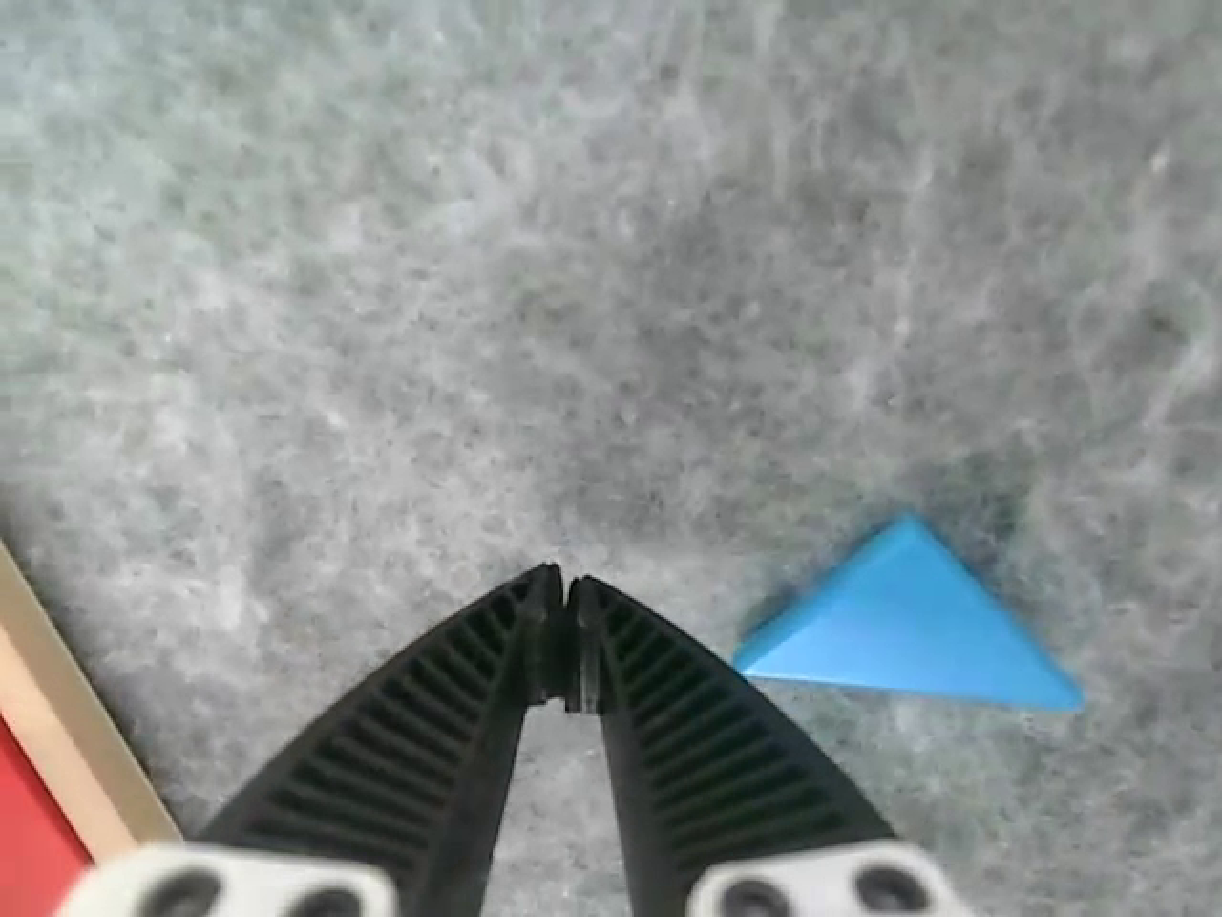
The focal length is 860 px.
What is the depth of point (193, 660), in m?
0.147
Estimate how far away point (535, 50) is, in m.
0.119
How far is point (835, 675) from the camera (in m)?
0.123
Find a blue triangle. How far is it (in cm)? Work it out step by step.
Pixel: (898, 631)
Endpoints: (906, 692), (924, 525)
Size in the image = √((924 - 906)² + (692 - 525)²) = 168 px
True size ≈ 2.4 cm
Depth = focal length × true size / size in the image = 860 × 2.4 / 168 = 12.3 cm
